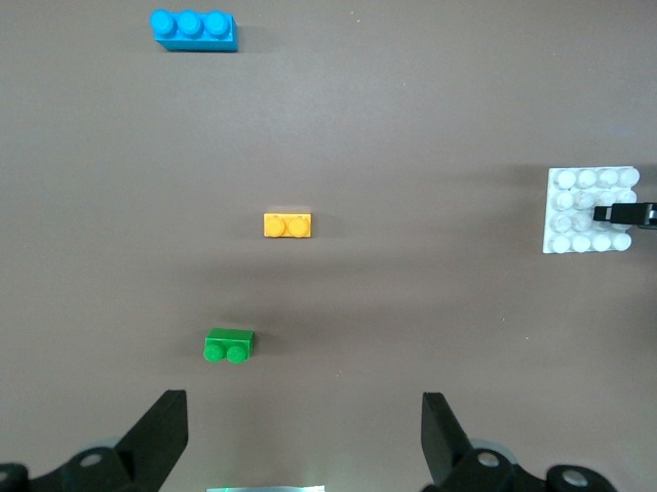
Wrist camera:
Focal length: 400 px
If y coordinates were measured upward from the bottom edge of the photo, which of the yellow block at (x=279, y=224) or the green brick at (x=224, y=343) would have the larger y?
the yellow block
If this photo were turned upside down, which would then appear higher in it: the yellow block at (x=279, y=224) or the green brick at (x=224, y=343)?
the green brick
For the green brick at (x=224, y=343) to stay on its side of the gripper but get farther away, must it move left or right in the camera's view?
left
